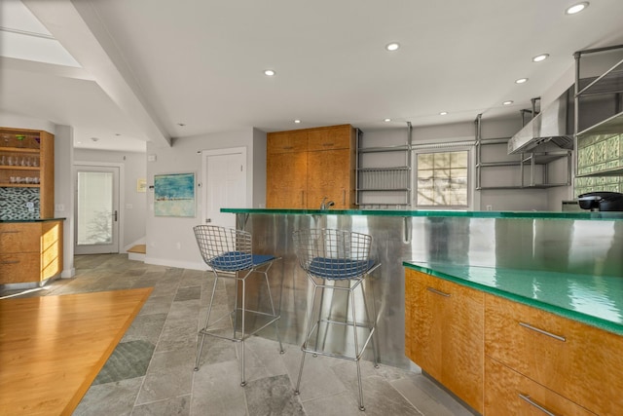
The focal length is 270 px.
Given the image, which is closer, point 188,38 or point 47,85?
point 188,38

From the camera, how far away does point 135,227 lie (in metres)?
6.95

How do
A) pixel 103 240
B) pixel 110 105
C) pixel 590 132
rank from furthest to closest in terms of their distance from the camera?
pixel 103 240
pixel 110 105
pixel 590 132

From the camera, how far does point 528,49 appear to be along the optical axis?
7.82 feet

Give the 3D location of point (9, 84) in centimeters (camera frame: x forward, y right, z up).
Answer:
(305, -345, 141)

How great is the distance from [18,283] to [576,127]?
705cm

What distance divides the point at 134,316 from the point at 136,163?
17.4ft

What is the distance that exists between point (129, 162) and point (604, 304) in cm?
838

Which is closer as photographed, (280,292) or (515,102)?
(280,292)

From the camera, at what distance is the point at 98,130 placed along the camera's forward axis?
4.98 meters

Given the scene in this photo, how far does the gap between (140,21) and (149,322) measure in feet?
8.99

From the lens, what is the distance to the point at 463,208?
4.48m

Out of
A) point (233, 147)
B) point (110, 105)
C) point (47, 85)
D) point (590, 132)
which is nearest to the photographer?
point (590, 132)

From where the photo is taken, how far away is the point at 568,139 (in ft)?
8.63

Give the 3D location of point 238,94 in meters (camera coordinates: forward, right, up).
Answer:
(3.40, -0.93, 1.43)

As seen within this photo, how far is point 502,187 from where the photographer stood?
4.12 metres

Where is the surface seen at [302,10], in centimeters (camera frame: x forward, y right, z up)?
(191, -7, 141)

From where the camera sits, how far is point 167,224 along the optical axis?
5.49m

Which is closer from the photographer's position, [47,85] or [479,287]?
[479,287]

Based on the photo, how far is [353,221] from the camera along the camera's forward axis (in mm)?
2133

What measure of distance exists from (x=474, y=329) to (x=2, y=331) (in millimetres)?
4027

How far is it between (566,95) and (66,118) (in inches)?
256

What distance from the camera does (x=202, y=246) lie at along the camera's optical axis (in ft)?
6.87
